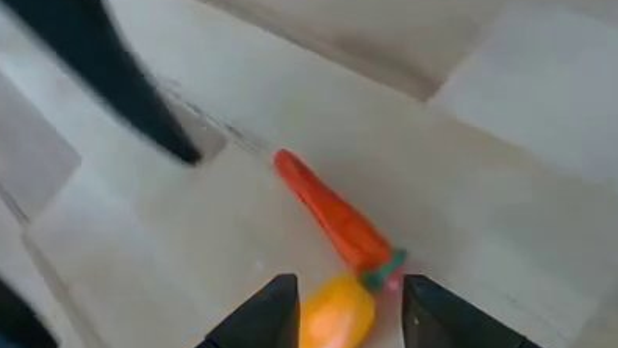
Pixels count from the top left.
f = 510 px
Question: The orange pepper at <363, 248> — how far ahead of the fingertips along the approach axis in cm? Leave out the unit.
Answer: 2.3

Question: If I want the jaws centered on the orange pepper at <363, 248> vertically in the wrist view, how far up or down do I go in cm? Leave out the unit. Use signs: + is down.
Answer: -0.2

